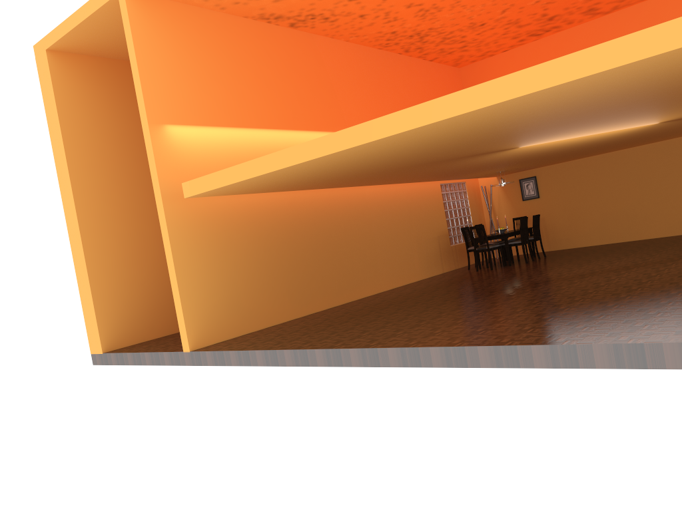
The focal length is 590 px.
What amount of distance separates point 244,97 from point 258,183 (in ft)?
6.86

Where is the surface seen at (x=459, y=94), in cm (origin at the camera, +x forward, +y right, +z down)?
(427, 86, -116)

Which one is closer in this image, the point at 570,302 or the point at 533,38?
the point at 570,302

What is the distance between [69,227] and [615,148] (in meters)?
8.99

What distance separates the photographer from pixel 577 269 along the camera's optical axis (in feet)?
26.6

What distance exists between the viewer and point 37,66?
8188mm

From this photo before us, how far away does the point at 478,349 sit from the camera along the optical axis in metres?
4.45

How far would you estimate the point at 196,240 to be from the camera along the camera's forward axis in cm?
705

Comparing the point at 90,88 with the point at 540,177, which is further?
the point at 540,177

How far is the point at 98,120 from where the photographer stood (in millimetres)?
8457

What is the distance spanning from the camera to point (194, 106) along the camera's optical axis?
7.26 metres

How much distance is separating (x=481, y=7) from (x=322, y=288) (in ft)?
16.7

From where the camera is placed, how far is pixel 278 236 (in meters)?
8.09

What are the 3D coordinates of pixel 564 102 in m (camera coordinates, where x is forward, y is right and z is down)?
(4.54, 1.72, -1.18)

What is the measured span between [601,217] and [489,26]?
4203mm

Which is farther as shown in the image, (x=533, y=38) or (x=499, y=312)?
(x=533, y=38)

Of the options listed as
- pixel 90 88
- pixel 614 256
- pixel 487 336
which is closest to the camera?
pixel 487 336

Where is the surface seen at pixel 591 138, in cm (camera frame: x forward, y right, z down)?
(773, 327, -154)

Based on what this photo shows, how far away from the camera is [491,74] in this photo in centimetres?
1238

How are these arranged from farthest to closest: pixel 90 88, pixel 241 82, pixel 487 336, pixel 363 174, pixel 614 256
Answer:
pixel 614 256, pixel 90 88, pixel 241 82, pixel 363 174, pixel 487 336

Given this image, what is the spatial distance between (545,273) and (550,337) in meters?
4.22

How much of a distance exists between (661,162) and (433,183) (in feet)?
13.3

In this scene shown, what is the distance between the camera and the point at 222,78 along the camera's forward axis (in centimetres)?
765
